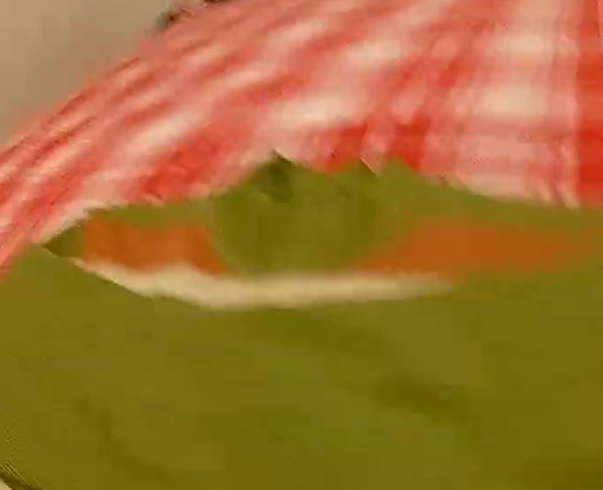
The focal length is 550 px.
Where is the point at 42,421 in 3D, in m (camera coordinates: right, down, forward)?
(-0.124, 0.073, 0.225)

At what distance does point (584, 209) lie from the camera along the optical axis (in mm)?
256

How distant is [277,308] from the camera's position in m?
0.241

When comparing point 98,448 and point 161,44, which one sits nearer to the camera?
point 98,448

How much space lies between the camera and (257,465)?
0.175 m

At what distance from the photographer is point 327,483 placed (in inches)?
6.38

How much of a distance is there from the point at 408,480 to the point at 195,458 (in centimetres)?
7.8

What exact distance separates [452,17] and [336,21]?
0.177m

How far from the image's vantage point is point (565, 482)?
130 millimetres

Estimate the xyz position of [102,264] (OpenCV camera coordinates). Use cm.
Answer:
(-13.0, 0.7, 34.1)

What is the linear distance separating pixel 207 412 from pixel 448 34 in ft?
1.701

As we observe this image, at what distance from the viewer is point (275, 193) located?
1.087ft

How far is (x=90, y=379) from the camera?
0.236 metres

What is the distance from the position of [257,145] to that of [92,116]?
0.418 m

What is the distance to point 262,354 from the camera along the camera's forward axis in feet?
0.711

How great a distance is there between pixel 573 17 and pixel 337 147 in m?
0.401

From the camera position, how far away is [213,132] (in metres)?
0.488

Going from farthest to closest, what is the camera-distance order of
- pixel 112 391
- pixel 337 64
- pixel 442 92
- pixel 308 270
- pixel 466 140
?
pixel 337 64
pixel 442 92
pixel 466 140
pixel 308 270
pixel 112 391

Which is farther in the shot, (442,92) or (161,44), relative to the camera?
(161,44)

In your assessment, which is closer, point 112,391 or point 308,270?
point 112,391

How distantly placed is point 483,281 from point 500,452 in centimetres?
9.1

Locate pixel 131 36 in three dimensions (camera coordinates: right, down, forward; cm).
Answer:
(-71.5, -87.2, 205.2)

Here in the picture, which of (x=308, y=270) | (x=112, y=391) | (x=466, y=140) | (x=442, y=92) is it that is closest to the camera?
(x=112, y=391)
